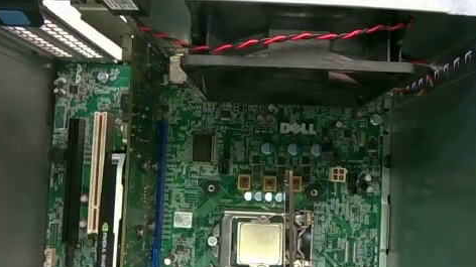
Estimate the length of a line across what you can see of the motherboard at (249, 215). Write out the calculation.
True size ≈ 24.2 cm
Edges: (48, 209), (379, 220)
Size in the image = √((379 − 48)² + (220 − 209)²) = 331 px
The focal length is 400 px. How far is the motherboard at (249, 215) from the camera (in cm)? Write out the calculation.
Distance from the camera = focal length × true size ÷ size in the image = 400 × 24.2 ÷ 331 = 29.2 cm
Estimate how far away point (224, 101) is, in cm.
24.4
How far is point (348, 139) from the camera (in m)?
0.296
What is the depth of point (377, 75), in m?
0.160
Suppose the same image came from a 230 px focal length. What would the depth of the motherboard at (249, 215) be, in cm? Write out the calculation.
Distance from the camera = focal length × true size ÷ size in the image = 230 × 24.2 ÷ 331 = 16.8 cm
